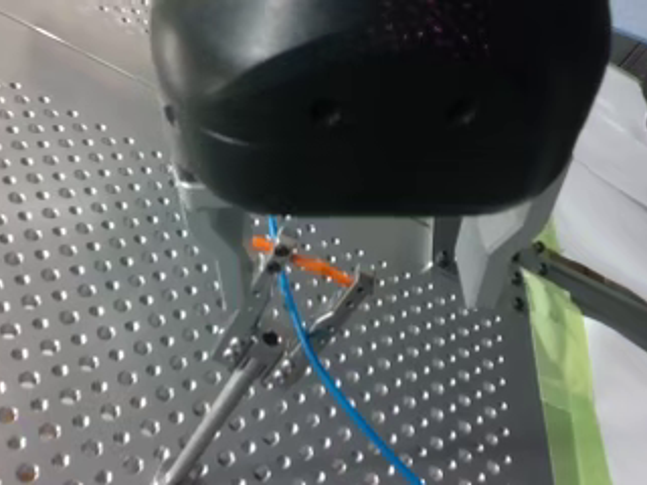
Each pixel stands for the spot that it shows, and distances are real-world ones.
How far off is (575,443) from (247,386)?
29.3 centimetres

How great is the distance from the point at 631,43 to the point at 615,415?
879mm

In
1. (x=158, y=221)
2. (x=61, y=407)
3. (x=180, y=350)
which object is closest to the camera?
(x=61, y=407)

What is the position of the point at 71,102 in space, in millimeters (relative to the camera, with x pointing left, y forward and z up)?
(172, 423, 96)

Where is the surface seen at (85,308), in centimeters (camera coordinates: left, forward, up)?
(12.6, 32.3, -3.5)

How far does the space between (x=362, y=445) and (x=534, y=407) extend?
0.15 m

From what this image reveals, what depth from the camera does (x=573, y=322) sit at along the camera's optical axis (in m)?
0.50

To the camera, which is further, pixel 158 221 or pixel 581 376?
pixel 581 376

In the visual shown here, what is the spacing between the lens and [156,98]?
46.6cm

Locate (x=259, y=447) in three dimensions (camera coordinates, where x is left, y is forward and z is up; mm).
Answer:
(33, 313, -106)

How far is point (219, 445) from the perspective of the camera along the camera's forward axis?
30.4cm

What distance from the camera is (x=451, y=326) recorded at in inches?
17.39

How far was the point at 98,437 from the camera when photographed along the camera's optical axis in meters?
0.28

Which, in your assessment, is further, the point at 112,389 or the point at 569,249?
the point at 569,249

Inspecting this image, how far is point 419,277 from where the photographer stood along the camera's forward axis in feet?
1.52

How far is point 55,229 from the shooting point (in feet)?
1.14

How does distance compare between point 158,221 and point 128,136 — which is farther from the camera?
point 128,136

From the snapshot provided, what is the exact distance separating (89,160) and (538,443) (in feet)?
1.13

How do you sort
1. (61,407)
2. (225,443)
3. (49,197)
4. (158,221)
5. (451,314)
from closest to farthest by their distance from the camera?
(61,407) → (225,443) → (49,197) → (158,221) → (451,314)

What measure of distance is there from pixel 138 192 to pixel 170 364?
126mm

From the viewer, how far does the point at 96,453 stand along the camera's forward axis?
0.914 ft

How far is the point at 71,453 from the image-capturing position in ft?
0.89

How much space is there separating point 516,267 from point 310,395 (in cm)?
26.0
